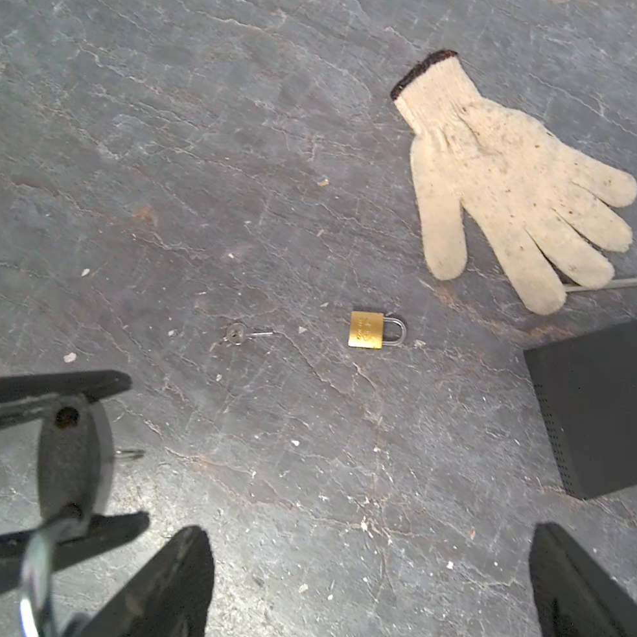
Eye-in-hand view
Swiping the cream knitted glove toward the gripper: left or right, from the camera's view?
left
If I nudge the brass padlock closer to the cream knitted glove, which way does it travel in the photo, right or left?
right
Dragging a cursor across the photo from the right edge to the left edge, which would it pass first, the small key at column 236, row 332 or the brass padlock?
the brass padlock
